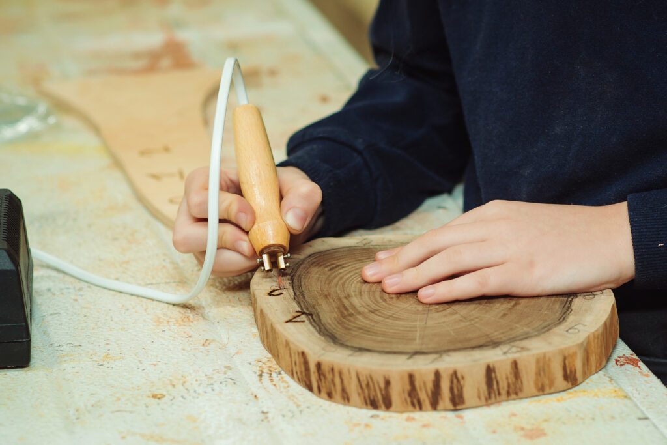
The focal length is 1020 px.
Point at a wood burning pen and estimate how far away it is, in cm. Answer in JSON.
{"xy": [260, 187], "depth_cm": 62.7}
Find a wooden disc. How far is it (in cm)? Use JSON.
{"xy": [421, 337], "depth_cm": 55.8}
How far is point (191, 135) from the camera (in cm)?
90.7
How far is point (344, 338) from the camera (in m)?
0.560
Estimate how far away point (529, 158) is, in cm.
69.2
